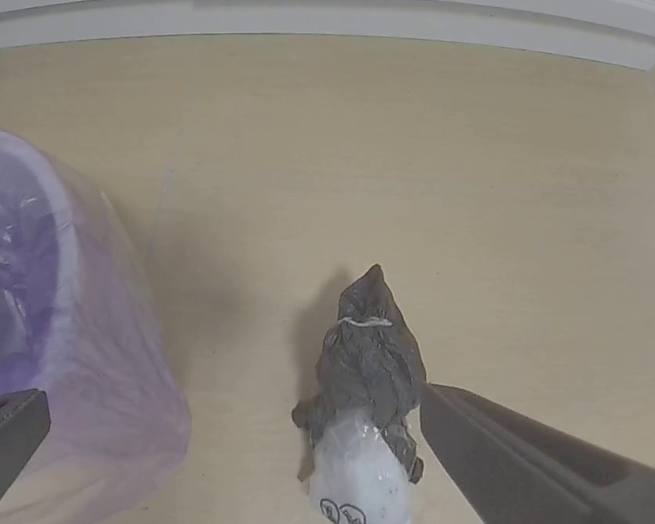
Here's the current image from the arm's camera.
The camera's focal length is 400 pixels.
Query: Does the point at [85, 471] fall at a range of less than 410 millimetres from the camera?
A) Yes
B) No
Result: A
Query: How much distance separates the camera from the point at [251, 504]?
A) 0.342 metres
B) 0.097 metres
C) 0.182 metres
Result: A
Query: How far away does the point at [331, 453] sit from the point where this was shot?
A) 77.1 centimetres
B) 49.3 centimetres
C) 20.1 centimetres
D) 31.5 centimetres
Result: D
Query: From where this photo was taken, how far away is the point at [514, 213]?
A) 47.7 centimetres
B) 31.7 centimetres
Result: A
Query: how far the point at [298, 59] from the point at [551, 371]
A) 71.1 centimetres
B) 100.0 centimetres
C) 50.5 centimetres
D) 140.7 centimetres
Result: C
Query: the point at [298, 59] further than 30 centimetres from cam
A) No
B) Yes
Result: B
